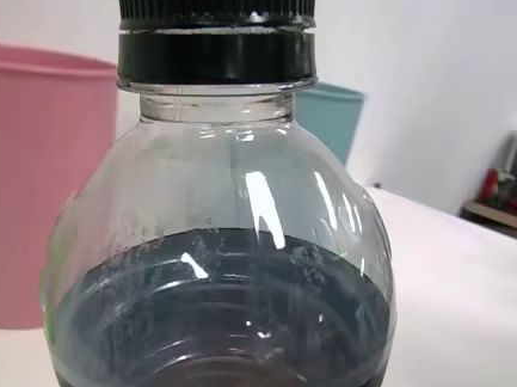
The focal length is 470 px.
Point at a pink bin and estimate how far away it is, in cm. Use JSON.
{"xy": [10, 185], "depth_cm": 36.0}
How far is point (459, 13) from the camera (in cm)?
96.7
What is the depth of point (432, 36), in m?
0.942
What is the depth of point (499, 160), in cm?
151.7
